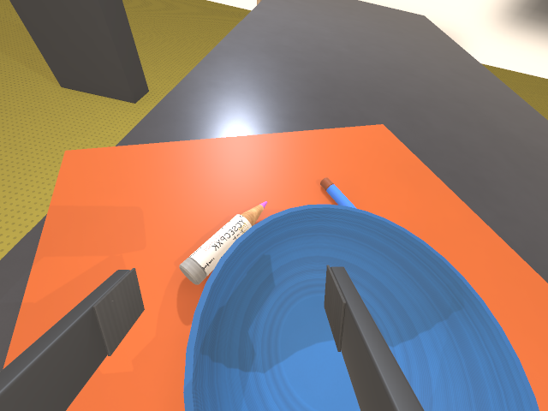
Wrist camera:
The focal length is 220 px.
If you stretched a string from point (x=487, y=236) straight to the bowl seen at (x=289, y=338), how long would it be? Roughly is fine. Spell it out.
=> Nine inches.
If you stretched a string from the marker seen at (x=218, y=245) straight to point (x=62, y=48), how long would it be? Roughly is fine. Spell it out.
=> Seventy-seven inches.
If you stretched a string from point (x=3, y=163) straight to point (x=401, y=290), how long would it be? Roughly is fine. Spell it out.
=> Sixty-eight inches.
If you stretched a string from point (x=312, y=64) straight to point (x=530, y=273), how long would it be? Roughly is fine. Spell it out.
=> Seventeen inches.
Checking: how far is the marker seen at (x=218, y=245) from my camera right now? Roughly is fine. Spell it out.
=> Six inches.
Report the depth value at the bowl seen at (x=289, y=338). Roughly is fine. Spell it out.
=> Five inches.
